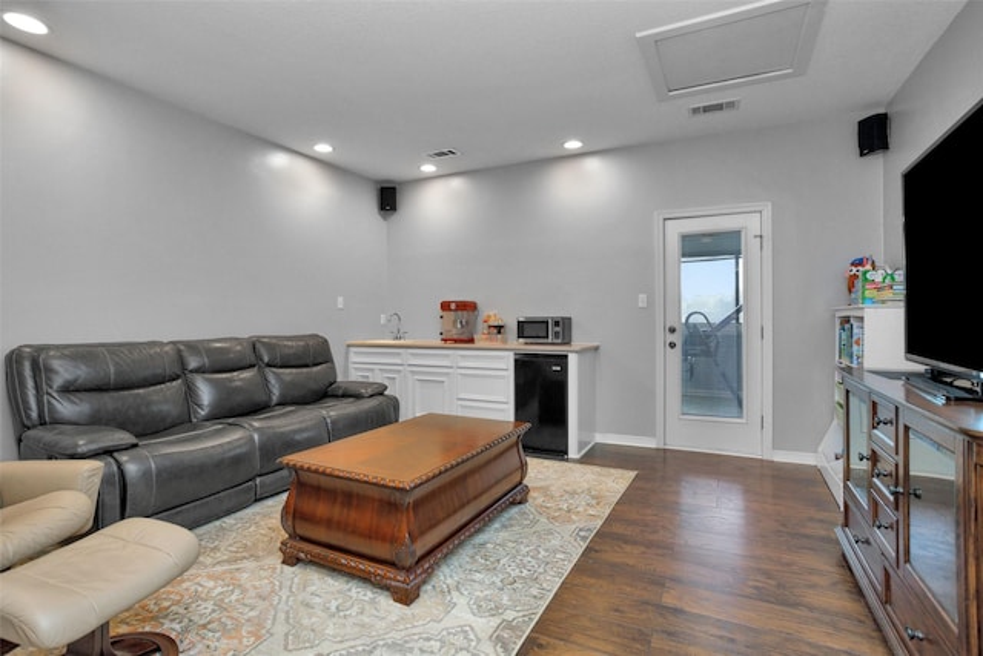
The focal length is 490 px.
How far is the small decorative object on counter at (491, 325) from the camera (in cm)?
486.3
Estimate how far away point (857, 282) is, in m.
3.508
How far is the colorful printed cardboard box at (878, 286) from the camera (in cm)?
299.0
